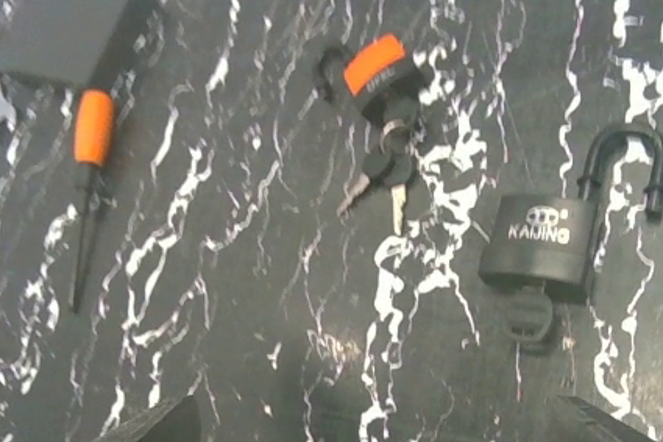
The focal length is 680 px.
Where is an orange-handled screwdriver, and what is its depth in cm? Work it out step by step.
Location: (92, 128)
Opposite edges: (71, 306), (98, 91)
Size in pixels = √((98 − 71)² + (306 − 91)²) = 217 px
Real size ≈ 17.8 cm
Depth = focal length × real size / size in pixels = 680 × 17.8 / 217 = 55.8 cm
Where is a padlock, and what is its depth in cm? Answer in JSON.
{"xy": [538, 253], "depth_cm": 34.2}
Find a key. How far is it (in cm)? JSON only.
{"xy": [378, 160], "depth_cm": 42.3}
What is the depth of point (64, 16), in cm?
60.0
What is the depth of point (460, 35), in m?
0.433
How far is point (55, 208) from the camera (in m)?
0.572
